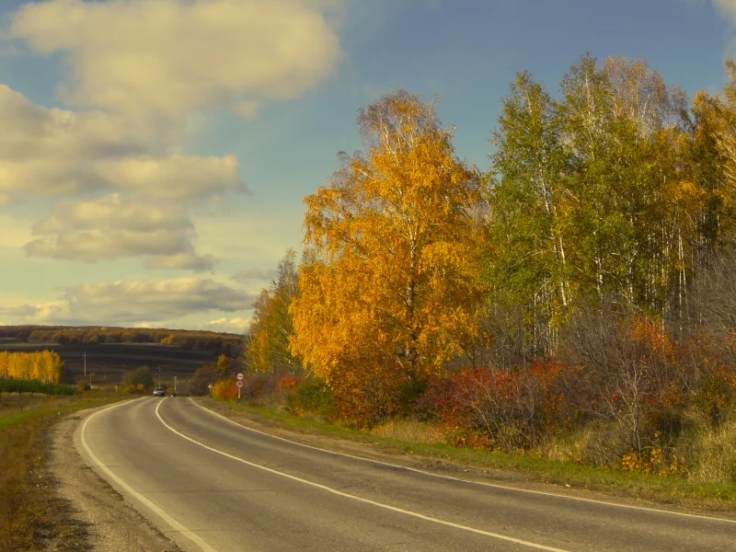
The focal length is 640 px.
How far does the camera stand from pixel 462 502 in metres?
11.7

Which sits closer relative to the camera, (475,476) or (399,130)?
(475,476)

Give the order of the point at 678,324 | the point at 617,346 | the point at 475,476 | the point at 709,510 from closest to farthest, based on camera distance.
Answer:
1. the point at 709,510
2. the point at 475,476
3. the point at 617,346
4. the point at 678,324

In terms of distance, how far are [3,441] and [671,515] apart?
21542mm

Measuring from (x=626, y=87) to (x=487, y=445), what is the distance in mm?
25621

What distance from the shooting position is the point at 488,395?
19.7m

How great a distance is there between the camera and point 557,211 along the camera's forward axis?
91.8 ft

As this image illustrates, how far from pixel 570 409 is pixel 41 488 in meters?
14.3

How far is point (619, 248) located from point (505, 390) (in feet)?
33.5

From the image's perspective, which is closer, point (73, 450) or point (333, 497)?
point (333, 497)

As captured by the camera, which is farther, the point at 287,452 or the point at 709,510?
the point at 287,452

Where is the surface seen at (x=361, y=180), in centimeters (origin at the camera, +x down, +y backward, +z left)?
(-417, -2805, 30)

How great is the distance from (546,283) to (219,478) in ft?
56.1

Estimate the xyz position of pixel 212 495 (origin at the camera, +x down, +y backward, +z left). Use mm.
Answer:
(4361, -12734, 3100)

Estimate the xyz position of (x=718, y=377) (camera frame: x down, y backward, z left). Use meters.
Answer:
(2.80, -17.66, -9.65)

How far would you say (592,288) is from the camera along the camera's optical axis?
87.4ft

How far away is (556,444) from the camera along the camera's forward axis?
710 inches

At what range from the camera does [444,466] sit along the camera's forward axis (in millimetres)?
16516

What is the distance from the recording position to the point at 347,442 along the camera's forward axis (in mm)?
22172

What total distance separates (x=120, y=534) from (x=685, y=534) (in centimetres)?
824

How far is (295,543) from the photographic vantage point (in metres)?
8.99

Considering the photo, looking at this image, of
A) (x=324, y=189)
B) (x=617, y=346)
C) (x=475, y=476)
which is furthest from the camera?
(x=324, y=189)

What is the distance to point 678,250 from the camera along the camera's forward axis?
34.3m
